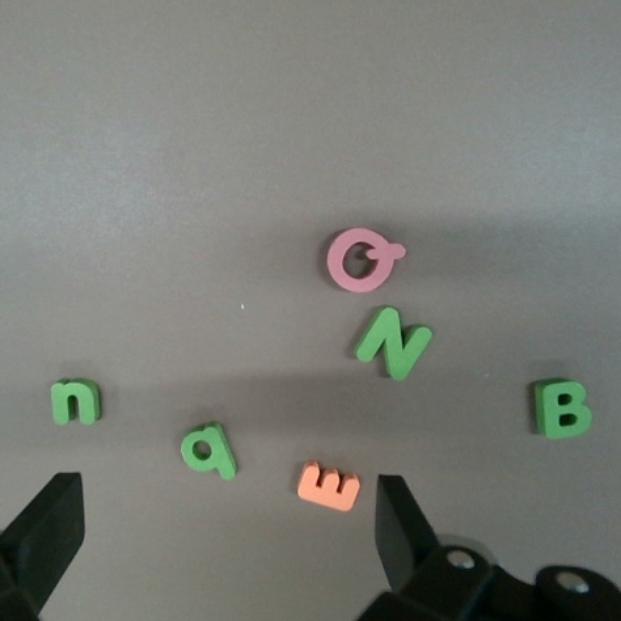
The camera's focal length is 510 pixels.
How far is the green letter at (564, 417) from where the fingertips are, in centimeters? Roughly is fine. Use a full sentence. Measured from the fingertips, the green letter at (564, 417) is 21cm away.
